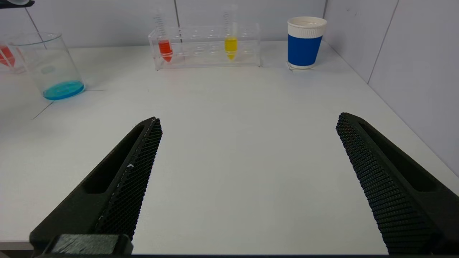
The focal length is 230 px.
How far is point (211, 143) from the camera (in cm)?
32.2
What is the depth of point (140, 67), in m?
0.543
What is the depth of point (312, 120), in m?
0.356
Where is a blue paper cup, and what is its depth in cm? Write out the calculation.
Position in the image: (306, 27)
Edges: (307, 16), (307, 68)
Size in the image = 68 − 16 = 52 px
True size ≈ 10.7 cm
Distance from the camera = focal length × true size / size in the image = 230 × 10.7 / 52 = 47.3 cm
